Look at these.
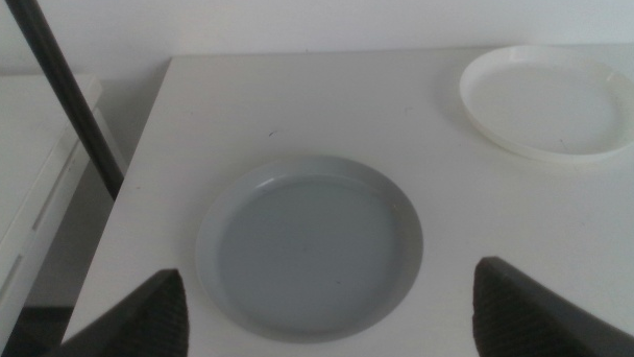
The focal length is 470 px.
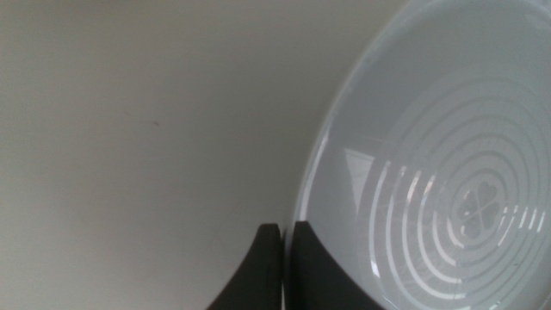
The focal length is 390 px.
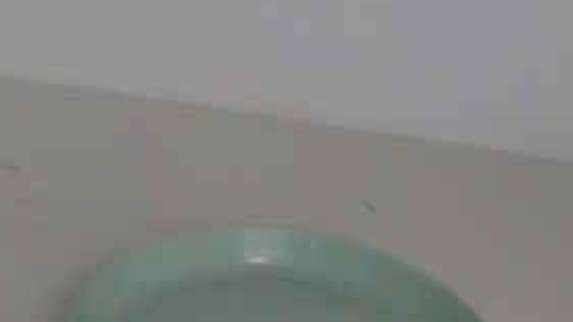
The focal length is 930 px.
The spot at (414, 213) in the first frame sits 42 cm from the camera.
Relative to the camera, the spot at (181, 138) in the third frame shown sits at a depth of 60 cm.
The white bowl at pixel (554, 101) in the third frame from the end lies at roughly 53 cm from the camera.
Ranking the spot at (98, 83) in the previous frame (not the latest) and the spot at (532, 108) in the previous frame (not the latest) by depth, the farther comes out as the spot at (98, 83) in the previous frame (not the latest).
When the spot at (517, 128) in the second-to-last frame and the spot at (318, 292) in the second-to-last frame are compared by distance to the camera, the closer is the spot at (318, 292) in the second-to-last frame.
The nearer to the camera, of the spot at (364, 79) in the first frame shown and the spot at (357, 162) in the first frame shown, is the spot at (357, 162) in the first frame shown.
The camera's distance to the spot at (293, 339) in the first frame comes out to 35 cm.
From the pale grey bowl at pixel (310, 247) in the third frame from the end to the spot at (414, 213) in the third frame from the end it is 10 cm.
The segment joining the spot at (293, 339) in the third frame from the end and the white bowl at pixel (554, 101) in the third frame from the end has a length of 39 cm.
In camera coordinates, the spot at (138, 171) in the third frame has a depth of 55 cm.
